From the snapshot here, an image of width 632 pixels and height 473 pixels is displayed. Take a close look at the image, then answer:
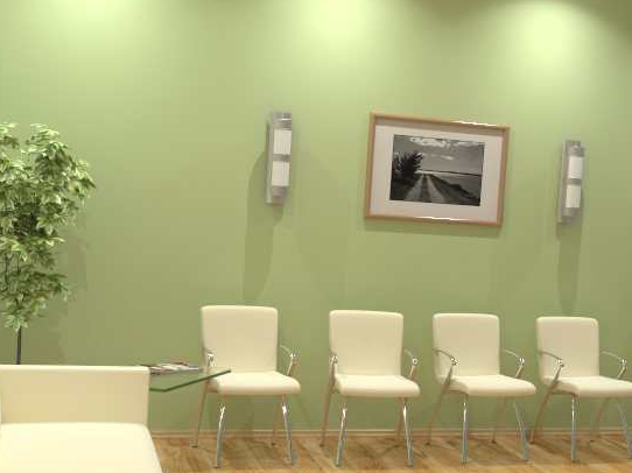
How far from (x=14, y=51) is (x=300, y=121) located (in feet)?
5.71

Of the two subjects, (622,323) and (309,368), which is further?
(622,323)

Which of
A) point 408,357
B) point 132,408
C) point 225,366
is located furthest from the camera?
point 408,357

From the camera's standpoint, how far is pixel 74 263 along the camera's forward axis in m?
6.49

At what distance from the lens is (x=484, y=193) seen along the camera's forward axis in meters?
7.06

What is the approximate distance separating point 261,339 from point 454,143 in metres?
1.86

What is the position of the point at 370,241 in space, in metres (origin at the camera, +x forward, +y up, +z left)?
(6.90, -0.04, -0.36)

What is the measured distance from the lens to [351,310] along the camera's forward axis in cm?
673

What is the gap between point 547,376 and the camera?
272 inches

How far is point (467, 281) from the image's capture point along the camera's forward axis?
707cm

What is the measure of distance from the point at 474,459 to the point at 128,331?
2.32m

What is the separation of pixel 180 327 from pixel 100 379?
1.79 metres

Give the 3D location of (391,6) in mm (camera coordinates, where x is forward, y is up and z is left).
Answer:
(6846, 1506, -497)

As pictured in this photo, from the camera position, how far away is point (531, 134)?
712 cm

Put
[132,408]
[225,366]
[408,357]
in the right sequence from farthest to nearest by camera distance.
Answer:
1. [408,357]
2. [225,366]
3. [132,408]

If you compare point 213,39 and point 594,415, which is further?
point 594,415

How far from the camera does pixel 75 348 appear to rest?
6515 mm

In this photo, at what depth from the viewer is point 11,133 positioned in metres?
6.37

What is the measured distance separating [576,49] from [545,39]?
0.83ft

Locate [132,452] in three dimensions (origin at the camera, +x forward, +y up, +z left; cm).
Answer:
(428, -88, 75)

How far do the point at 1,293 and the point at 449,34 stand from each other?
3.28 meters

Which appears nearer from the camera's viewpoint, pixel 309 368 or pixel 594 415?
pixel 309 368

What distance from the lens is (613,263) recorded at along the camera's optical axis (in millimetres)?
7324
